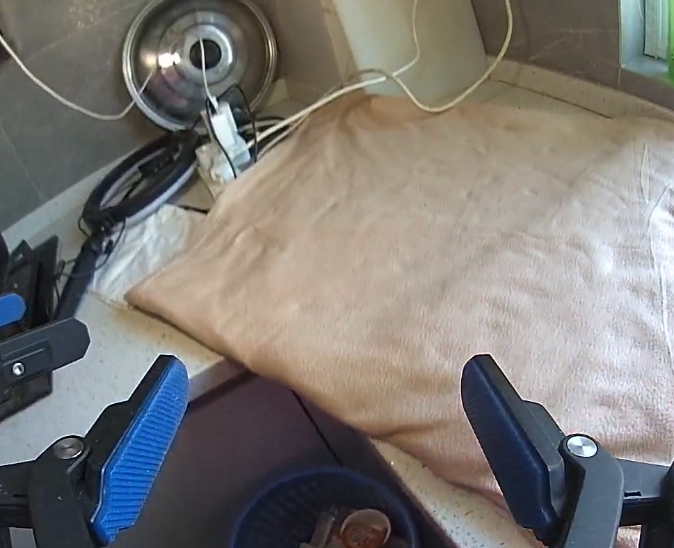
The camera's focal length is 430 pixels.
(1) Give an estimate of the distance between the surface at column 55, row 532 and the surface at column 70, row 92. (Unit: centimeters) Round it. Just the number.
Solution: 82
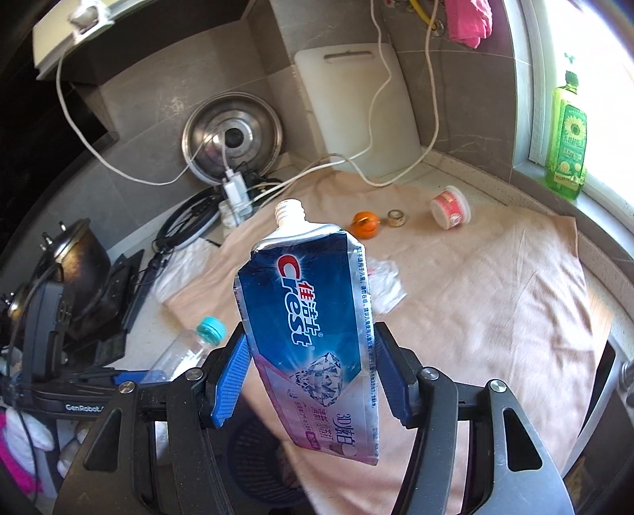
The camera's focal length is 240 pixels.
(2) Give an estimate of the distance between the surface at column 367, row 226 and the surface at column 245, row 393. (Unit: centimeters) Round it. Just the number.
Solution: 31
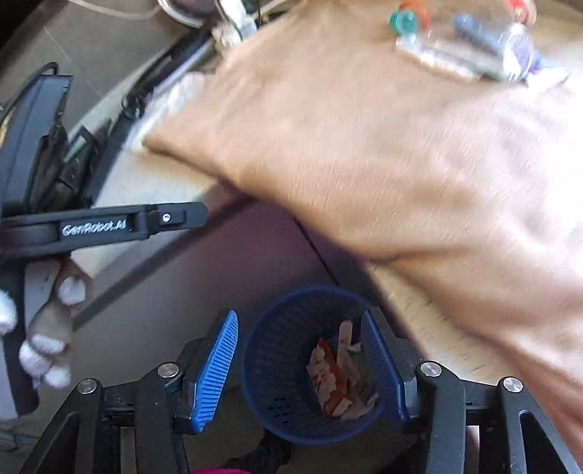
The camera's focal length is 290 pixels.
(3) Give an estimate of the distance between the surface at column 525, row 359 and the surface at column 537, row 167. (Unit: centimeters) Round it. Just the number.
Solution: 11
